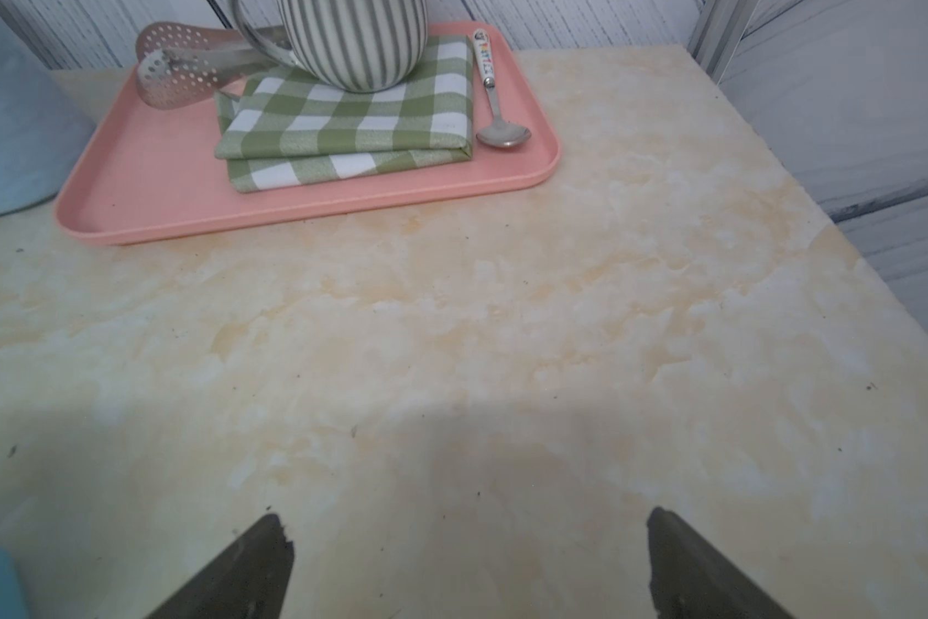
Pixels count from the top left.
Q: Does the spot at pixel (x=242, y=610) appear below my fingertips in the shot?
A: yes
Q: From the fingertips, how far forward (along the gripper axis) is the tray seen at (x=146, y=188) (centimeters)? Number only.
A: 17.9
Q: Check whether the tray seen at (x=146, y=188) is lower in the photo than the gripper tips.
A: no
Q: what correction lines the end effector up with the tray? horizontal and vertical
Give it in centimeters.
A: left 20.9 / up 4.7
